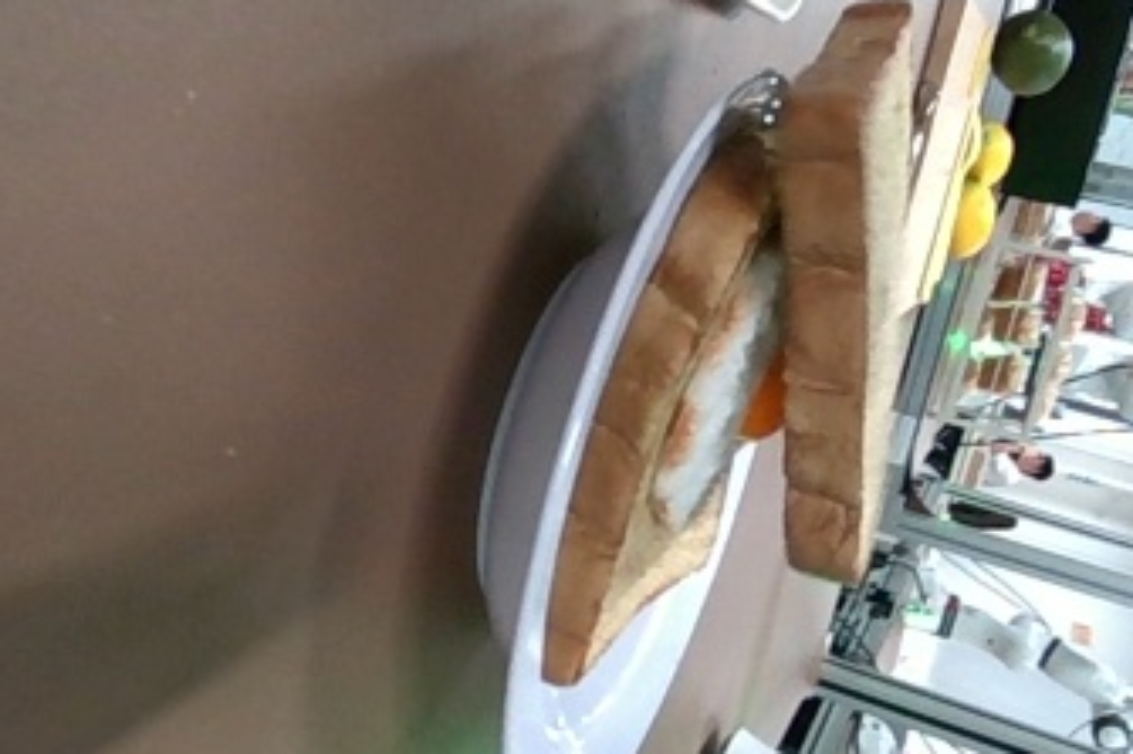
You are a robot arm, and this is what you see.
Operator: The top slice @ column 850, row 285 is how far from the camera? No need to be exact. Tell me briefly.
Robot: Looking through the camera, the top slice @ column 850, row 285 is about 30 centimetres away.
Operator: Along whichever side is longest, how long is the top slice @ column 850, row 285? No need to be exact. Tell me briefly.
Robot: The actual length of the top slice @ column 850, row 285 is close to 15 centimetres.
